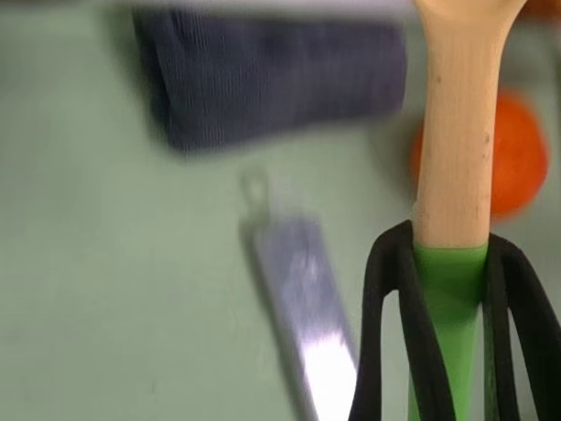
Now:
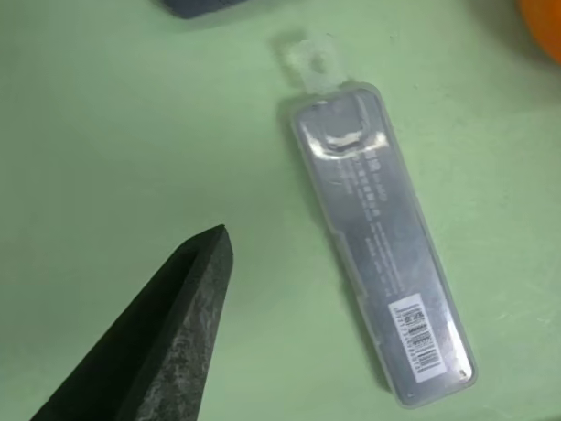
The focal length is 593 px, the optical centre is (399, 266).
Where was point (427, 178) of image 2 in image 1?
[343, 283]
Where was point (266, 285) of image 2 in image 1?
[222, 360]
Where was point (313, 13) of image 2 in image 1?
[272, 159]
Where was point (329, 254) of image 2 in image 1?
[271, 337]
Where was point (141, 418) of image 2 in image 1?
on the gripper
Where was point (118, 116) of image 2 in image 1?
[115, 224]
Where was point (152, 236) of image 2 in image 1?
[134, 322]
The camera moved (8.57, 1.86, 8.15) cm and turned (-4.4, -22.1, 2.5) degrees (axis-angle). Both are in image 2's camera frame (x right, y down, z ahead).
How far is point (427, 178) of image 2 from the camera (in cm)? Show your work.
In image 1: (343, 283)
Lens distortion: small
Without the rotation = (343, 283) rotated by (4.4, 22.1, -2.5) degrees = (577, 234)
Parallax in x = 577 - 427 = 150 px
Pixels from centre = 577 - 399 = 178 px
Depth = (focal length * move right - pixels from centre * move ahead) / parallax = (593 * 8.57 - 178 * 8.15) / 150 = (5082.01 - 1450.7) / 150 = 3631.31 / 150 = 24.2 cm
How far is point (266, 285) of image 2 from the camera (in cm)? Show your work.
In image 1: (222, 360)
Lens distortion: small
Without the rotation = (222, 360) rotated by (4.4, 22.1, -2.5) degrees = (460, 313)
Parallax in x = 460 - 266 = 194 px
Pixels from centre = 460 - 399 = 61 px
Depth = (focal length * move right - pixels from centre * move ahead) / parallax = (593 * 8.57 - 61 * 8.15) / 194 = (5082.01 - 497.15) / 194 = 4584.86 / 194 = 23.6 cm
